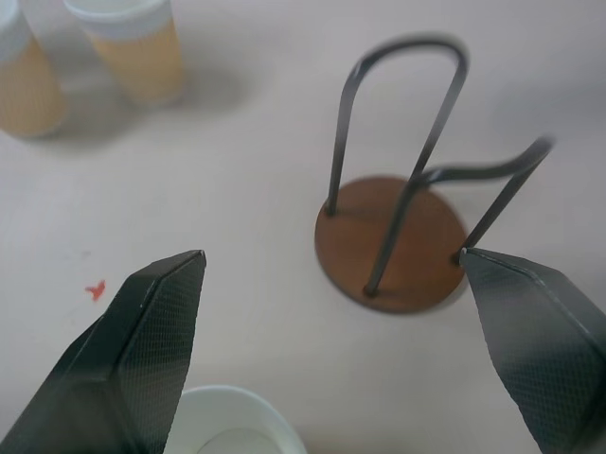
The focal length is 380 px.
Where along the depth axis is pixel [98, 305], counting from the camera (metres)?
Close to 0.228 m.

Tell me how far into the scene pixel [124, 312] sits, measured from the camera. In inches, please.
Depth: 2.6 in.

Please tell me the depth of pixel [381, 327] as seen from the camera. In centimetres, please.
22.2 cm or so.

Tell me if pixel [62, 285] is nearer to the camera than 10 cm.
nope

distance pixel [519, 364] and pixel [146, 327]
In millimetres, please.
roughly 74 mm

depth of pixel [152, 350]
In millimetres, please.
That's 68 mm.

